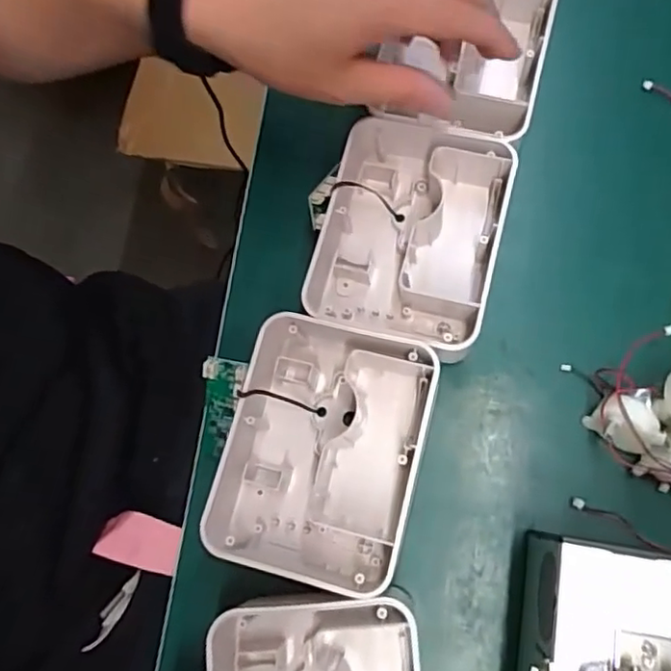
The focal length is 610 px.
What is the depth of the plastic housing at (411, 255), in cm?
35.8
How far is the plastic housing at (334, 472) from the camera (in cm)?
32.7
